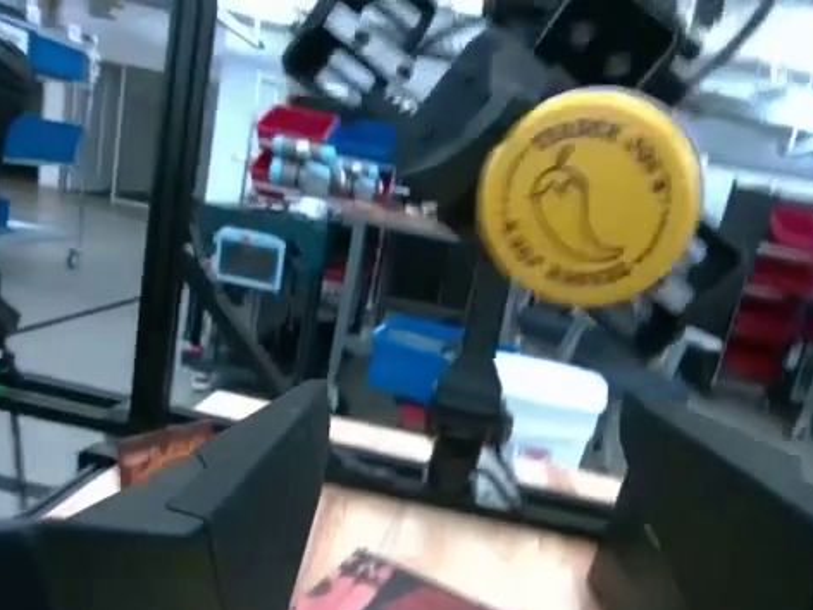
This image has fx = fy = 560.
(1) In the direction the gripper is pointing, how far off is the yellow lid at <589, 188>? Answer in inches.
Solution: 1.1 in.
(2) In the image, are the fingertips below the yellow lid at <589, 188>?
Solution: Yes.
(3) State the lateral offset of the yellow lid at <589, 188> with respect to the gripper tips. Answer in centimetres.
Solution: Right by 2.5 cm.
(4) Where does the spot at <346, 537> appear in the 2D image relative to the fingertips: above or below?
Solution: Below.
